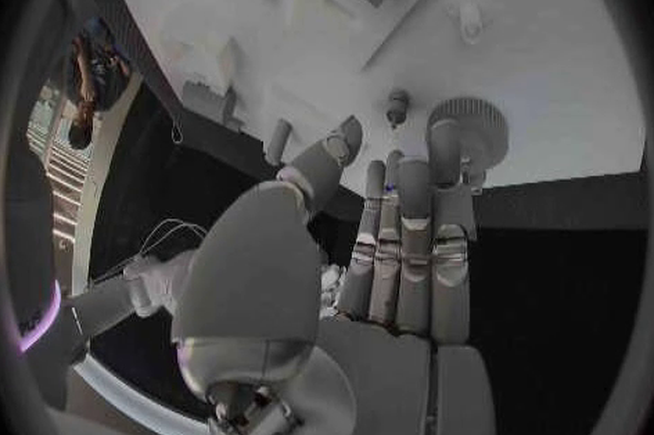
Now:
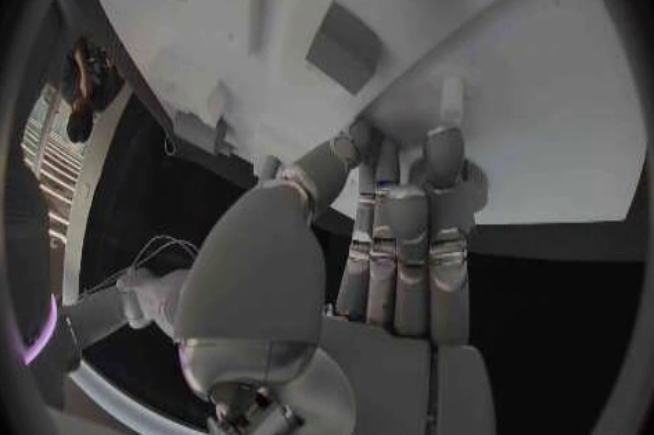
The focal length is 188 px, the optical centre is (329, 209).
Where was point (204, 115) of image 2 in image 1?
[214, 78]
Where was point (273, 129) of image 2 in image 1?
[285, 87]
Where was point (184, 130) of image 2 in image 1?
[193, 104]
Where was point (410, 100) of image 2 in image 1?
[427, 31]
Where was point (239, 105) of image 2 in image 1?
[250, 65]
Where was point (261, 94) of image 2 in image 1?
[274, 46]
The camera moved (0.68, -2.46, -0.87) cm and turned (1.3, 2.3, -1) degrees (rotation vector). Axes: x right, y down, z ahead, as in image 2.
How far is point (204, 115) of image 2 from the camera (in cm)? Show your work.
Same point in image 1: (214, 78)
Lens distortion: too large to triangulate
Depth by eye: about 15.1 cm
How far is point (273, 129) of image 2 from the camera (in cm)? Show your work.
Same point in image 1: (285, 87)
Lens distortion: too large to triangulate
Depth by eye: about 15.3 cm
